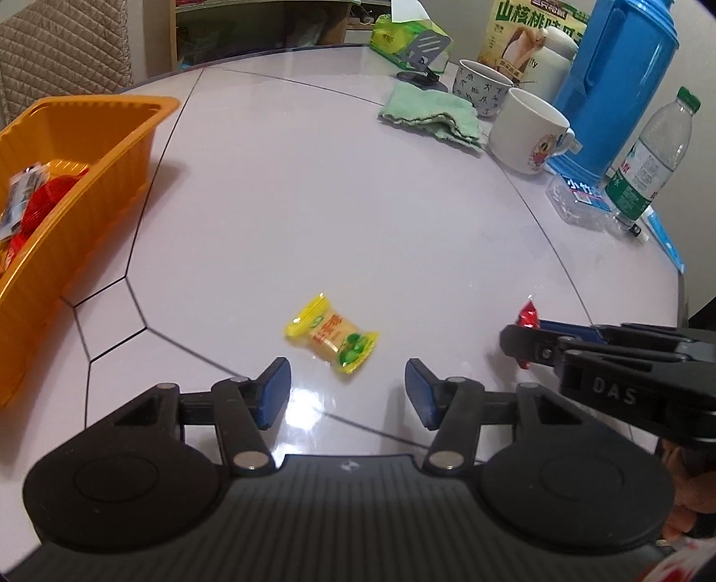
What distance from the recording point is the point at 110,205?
18.9cm

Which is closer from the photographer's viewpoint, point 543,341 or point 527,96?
point 543,341

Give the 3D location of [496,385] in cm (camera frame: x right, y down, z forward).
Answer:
(9.4, 6.6, 19.2)

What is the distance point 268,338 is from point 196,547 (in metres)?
0.151

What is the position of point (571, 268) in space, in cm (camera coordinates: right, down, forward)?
(21.7, -1.4, 27.4)

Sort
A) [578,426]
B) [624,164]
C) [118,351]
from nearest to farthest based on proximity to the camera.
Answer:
[578,426]
[118,351]
[624,164]

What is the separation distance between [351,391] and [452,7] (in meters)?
1.283

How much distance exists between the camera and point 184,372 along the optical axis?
0.163 meters

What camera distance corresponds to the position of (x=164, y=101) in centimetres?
19.8

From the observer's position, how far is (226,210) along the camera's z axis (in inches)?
9.18

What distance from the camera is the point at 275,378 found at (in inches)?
4.86

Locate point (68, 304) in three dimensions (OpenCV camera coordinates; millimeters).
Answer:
(-189, 14, 164)

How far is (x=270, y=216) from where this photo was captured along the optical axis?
23.7 centimetres

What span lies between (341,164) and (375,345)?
0.174 m

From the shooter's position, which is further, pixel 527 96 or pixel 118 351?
pixel 527 96

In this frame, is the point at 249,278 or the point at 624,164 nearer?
the point at 249,278

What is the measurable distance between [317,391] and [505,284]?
6.54 inches

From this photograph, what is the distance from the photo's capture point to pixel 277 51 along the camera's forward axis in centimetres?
46.2

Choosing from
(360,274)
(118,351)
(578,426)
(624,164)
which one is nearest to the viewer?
(578,426)

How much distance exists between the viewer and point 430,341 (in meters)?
0.203

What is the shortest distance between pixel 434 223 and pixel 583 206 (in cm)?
19.7

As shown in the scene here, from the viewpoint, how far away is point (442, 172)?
0.314 m

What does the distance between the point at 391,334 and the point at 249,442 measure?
0.143 meters
